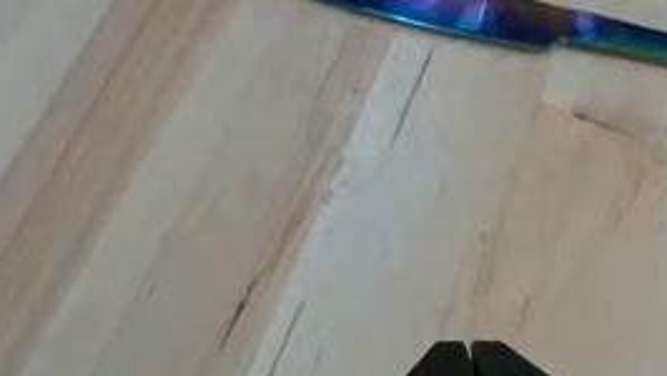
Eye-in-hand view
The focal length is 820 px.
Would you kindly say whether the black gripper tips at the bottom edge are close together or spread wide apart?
The gripper tips are close together.

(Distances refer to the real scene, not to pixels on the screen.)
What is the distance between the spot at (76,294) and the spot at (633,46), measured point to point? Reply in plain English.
It's about 17.7 cm.

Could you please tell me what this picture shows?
It shows a pale wooden surface with a shiny, iridescent piece of cutlery, which looks like a knife, partly in view at the top and dark gripper tips at the bottom.

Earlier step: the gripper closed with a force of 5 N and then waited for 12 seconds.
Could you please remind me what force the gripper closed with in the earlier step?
It was 5 N.

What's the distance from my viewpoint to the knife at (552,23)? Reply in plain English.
25.0 cm from the camera.

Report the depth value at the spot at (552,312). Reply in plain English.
20.0 cm or so.

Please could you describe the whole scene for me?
The camera looks down at a light wooden surface with streaky grain and a few dark marks. A glossy, multicoloured metal utensil runs along the top edge and is cut off by the frame. Two black tips poke in from the bottom, and the rest of the surface is clear.

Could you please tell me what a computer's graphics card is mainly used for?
A graphics card mainly produces the images shown on the screen.

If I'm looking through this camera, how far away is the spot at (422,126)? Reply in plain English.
The camera is 22.3 cm from the spot at (422,126).

